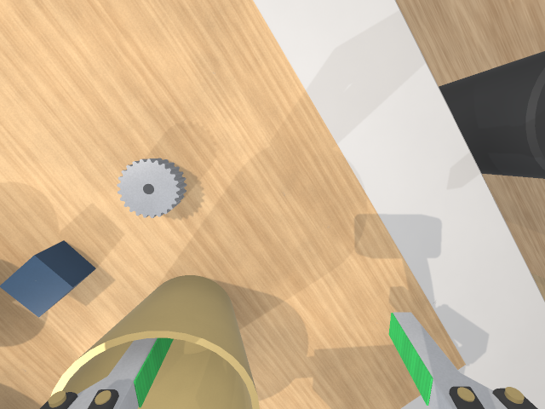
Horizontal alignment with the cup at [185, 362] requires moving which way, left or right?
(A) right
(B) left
(B)
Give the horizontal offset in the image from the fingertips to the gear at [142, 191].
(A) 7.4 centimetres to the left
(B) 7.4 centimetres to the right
(A)
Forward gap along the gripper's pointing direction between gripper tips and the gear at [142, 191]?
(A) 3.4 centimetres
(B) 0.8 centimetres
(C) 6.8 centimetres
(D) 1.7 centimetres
(A)
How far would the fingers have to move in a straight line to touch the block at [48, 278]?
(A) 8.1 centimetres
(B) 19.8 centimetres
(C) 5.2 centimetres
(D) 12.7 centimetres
(D)
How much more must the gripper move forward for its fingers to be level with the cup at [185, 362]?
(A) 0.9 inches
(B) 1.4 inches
(B)
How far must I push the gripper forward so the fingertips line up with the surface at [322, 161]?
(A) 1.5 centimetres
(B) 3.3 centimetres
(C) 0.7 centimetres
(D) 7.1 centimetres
(D)
